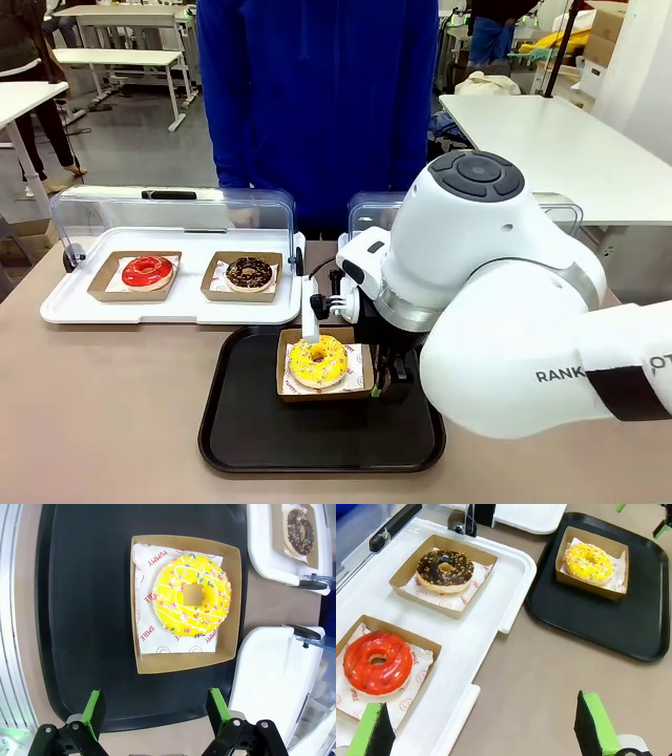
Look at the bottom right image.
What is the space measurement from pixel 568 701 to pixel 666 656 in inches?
8.10

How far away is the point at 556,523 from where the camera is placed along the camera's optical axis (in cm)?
68.2

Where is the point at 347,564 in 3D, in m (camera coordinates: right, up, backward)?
(-0.150, 0.063, -0.303)

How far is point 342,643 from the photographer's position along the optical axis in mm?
447

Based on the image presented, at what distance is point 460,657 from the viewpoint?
48.5cm

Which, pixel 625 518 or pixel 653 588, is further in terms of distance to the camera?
pixel 625 518

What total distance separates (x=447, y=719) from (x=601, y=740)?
341 mm

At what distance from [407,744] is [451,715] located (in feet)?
0.220

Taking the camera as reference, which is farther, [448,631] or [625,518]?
[625,518]

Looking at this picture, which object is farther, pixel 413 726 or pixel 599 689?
pixel 599 689

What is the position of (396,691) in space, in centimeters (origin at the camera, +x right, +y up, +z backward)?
(-13.7, -8.2, -42.4)

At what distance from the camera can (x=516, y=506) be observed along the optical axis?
2.402 feet

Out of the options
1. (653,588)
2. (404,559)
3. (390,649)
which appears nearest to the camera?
(390,649)

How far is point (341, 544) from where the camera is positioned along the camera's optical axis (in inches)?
12.75

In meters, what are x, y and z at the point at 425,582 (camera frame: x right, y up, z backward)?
(-0.123, 0.075, -0.526)

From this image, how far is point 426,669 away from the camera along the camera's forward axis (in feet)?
1.509

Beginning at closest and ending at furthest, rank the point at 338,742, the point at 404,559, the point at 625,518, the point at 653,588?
the point at 338,742, the point at 404,559, the point at 653,588, the point at 625,518

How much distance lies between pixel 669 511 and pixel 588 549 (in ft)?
0.562

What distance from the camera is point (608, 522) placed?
29.87 inches

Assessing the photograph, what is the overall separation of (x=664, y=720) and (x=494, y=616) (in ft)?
1.022

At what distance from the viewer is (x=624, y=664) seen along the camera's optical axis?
0.523 m

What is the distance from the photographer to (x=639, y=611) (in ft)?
1.966

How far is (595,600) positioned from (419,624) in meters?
0.309
